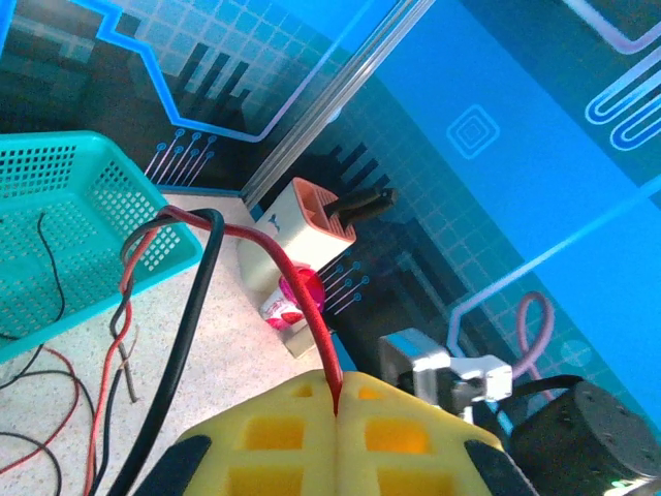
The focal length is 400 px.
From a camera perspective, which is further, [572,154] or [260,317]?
[260,317]

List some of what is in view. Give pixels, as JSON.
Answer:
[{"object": "red cable", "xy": [329, 357]}]

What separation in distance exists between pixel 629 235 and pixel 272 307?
1.924 feet

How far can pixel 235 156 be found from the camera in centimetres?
87.2

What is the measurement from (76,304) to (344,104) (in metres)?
0.617

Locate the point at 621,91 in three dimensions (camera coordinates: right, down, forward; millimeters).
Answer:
(428, -229, 585)

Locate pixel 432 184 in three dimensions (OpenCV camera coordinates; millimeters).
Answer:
(192, -119, 759)

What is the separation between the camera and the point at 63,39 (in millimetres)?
495

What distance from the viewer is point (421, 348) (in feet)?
0.772

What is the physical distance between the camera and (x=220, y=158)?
85.1 centimetres

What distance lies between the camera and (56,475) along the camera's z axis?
41.7 centimetres

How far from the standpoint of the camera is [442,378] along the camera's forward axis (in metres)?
0.221

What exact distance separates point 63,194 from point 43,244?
10.5 cm

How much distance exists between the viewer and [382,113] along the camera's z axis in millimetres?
806

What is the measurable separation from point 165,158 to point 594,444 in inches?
30.13

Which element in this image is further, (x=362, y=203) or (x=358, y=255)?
(x=358, y=255)

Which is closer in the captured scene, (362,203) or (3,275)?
(3,275)

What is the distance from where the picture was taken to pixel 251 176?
3.168ft
